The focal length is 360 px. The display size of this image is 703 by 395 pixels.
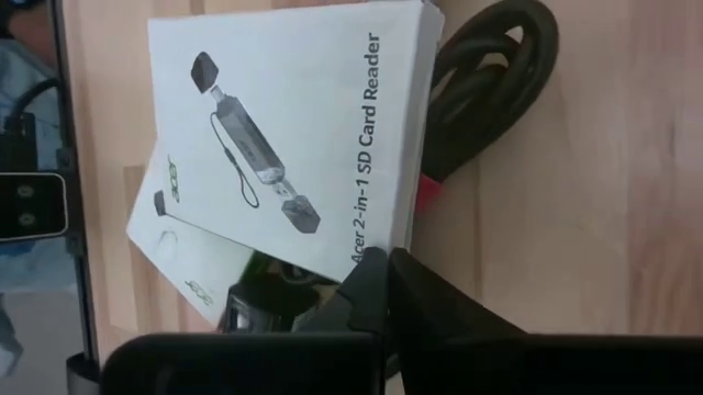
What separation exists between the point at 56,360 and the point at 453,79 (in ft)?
1.24

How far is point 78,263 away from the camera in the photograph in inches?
10.58

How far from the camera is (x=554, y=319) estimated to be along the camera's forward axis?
12.3cm

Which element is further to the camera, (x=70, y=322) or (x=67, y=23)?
(x=70, y=322)

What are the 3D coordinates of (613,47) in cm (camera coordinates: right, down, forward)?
(8.0, -4.7, 10.9)

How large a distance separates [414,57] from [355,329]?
0.07 meters

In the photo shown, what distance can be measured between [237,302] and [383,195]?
8.2 centimetres

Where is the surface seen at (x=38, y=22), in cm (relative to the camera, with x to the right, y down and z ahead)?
(-23.9, -13.5, 27.0)

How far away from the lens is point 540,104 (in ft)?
0.39

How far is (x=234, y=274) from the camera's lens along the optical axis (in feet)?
0.55

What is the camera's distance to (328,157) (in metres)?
0.12

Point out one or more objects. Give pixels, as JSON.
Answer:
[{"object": "black cable", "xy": [483, 89]}]

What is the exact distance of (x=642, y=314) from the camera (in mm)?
111

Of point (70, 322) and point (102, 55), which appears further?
point (70, 322)

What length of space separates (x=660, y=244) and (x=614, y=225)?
0.042 ft

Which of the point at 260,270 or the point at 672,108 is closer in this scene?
the point at 672,108

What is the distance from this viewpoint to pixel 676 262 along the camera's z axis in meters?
0.11

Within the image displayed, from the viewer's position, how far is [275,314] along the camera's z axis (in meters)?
0.14
